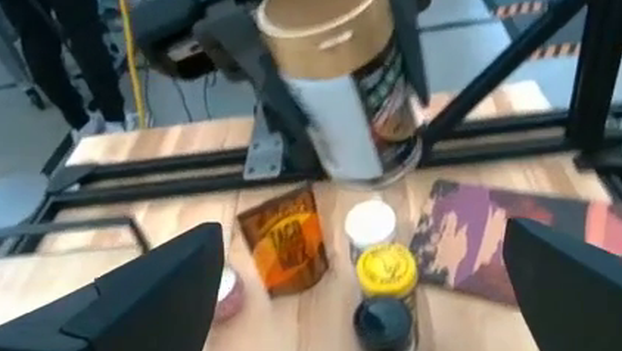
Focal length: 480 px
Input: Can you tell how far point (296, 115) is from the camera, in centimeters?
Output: 23.5 centimeters
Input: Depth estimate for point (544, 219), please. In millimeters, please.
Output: 520 millimeters
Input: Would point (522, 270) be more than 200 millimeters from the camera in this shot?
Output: nope
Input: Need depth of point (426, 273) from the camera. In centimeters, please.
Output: 49.8 centimeters
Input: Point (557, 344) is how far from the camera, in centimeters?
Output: 8.8 centimeters
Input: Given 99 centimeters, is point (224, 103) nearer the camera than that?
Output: nope
